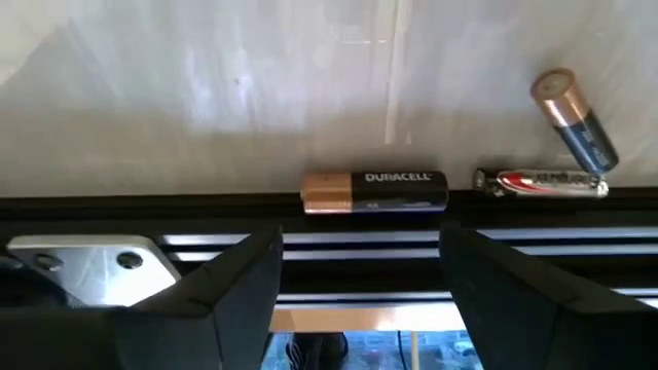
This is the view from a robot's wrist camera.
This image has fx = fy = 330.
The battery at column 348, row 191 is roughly 1.3 centimeters across.
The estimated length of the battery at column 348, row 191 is 4.8 centimeters.
